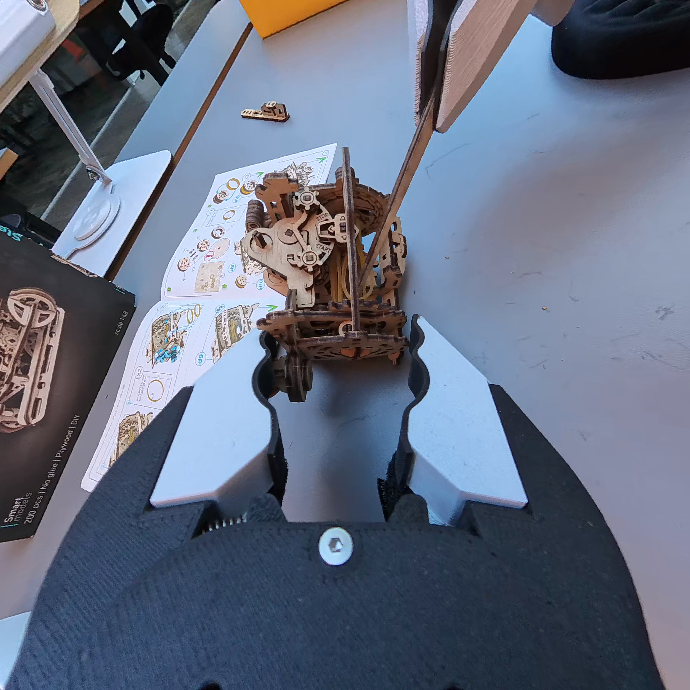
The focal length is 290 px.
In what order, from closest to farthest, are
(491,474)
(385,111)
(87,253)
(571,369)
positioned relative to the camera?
1. (491,474)
2. (571,369)
3. (385,111)
4. (87,253)

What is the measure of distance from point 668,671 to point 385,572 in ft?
0.388

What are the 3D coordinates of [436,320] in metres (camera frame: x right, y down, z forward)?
(0.050, -0.013, 0.157)

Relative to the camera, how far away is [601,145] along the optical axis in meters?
0.158

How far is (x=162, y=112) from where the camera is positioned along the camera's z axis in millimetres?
443

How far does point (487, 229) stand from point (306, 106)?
0.245 m

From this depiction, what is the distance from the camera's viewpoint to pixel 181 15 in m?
3.619

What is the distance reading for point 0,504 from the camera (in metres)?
0.193

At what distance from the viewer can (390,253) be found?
14.8 centimetres

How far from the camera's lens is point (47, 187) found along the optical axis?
125.59 inches

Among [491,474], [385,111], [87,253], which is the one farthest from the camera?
[87,253]

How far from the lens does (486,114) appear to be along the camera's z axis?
7.77 inches

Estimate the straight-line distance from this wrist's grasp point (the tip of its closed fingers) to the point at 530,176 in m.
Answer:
0.137

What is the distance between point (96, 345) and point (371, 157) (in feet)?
0.891

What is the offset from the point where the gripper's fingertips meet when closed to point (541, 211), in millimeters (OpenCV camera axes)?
(107, -58, 5)

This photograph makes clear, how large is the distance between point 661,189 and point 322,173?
209 millimetres

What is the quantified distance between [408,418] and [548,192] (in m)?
0.162

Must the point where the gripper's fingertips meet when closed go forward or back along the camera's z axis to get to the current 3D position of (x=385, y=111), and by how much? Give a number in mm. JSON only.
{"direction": "forward", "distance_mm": 88}

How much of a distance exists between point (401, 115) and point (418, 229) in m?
0.119

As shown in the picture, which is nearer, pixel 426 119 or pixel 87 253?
pixel 426 119

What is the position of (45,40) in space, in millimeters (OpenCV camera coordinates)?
(-263, -267, 254)

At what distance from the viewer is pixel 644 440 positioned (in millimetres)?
109

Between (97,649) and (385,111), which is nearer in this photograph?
(97,649)

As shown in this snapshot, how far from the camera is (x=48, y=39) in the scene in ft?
0.840

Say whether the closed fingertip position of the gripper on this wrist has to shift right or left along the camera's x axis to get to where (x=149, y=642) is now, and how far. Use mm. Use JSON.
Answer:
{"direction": "left", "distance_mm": 27}

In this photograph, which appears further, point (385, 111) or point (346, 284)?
point (385, 111)

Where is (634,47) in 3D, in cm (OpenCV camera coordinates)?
(15.8, -16.3, 15.8)
